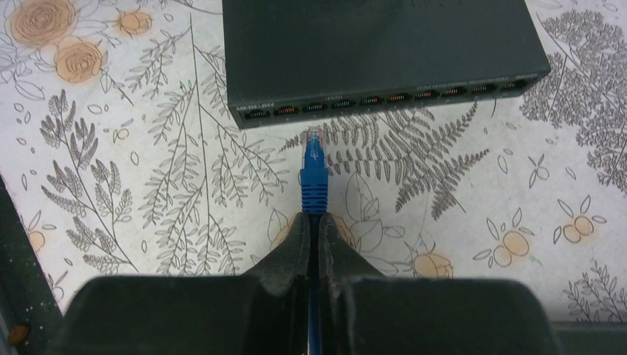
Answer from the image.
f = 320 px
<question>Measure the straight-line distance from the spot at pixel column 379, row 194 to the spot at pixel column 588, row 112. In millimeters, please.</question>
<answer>128 mm</answer>
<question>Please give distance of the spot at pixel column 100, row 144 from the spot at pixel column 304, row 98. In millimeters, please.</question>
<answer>113 mm</answer>
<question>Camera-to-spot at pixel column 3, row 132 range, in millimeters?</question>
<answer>171 mm</answer>
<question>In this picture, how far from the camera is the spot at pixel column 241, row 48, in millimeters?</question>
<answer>157 mm</answer>
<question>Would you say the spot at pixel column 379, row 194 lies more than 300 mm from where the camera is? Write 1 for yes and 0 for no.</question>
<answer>0</answer>
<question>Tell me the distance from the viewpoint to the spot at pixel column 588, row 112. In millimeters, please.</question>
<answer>176 mm</answer>
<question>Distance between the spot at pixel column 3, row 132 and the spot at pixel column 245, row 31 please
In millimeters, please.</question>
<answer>143 mm</answer>
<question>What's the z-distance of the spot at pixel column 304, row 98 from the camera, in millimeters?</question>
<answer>150 mm</answer>
